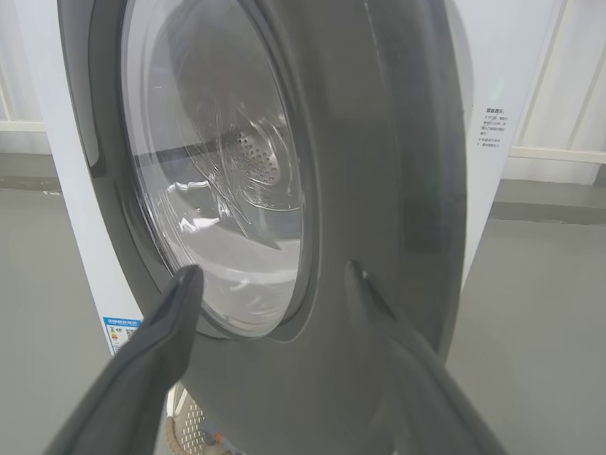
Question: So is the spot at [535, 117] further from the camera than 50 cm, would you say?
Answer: Yes

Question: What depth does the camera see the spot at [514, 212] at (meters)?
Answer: 1.282 m

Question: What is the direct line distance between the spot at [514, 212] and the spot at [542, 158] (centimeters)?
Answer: 31.9 cm

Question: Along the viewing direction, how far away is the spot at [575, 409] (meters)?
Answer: 0.644 m

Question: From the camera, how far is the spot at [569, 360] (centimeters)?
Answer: 73.9 cm

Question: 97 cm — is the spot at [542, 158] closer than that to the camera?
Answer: No

